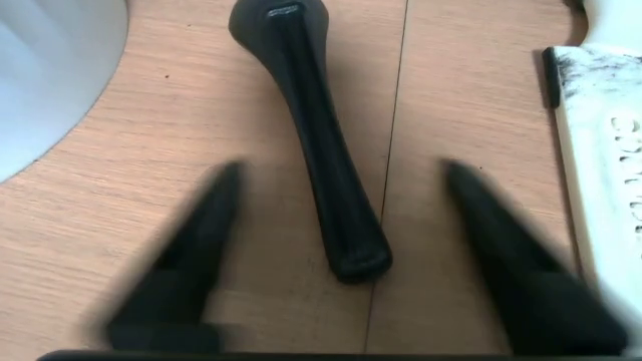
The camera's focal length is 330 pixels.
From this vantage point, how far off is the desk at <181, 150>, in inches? Its depth is about 6.1 inches.
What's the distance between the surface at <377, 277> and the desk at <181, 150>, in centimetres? My estimate is 10.5 centimetres.
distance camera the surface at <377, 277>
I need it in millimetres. About 135 millimetres from the camera.
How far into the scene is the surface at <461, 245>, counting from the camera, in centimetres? That's 14.1 centimetres.
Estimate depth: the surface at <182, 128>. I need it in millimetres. Depth: 159 millimetres.
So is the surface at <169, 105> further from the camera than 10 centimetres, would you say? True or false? True
